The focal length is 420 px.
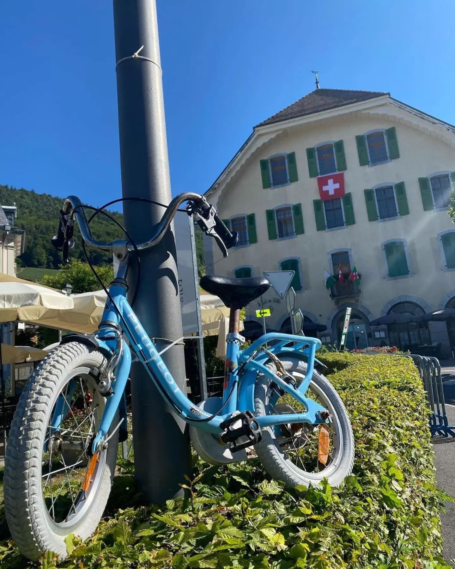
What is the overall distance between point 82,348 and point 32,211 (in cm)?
6966

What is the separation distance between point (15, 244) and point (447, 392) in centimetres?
2007

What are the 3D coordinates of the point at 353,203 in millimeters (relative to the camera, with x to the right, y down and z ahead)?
(7240, -4649, 23938)

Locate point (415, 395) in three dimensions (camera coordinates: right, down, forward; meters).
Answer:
(1.73, 1.02, 3.84)

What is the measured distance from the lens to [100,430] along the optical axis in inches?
65.1

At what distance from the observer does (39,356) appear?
9.54 m

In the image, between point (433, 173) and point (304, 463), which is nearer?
point (304, 463)

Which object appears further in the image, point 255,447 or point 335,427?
point 335,427

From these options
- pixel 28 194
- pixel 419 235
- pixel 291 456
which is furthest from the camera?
pixel 28 194

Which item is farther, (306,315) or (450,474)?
(306,315)

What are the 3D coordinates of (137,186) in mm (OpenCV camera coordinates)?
(-508, -551, 2350)

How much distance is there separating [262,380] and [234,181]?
25.0 metres

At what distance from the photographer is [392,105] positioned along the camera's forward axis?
23.0 metres

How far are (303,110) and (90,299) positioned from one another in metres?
22.4

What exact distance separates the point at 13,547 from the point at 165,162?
6.48 ft

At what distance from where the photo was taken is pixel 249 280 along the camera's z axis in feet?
8.33

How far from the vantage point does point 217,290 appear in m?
2.46

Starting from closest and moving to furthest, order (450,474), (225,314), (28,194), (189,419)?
(189,419) → (450,474) → (225,314) → (28,194)

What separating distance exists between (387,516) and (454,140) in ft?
81.4

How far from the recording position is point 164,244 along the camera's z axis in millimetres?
2305

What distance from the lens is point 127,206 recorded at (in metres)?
2.32

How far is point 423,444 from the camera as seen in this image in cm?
317

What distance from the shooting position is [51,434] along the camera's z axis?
1.54 meters
